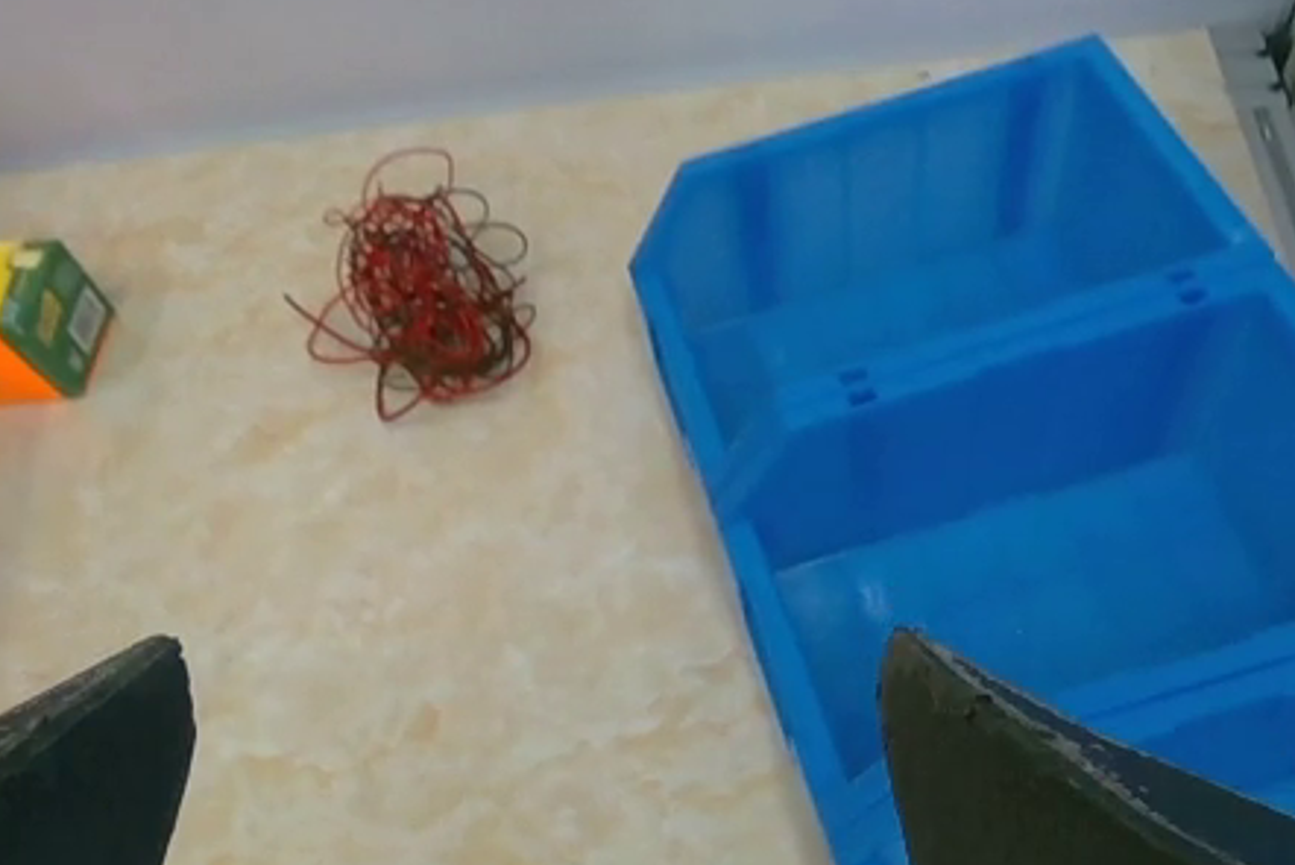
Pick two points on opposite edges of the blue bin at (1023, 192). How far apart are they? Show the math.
Actual size: about 24.4 cm
Edges: (653, 339), (1168, 126)
Apparent size = sqrt((1168 - 653)^2 + (339 - 126)^2) = 557 px
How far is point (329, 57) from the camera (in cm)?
75.6
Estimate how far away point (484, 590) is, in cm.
57.3
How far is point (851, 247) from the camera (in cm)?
59.6
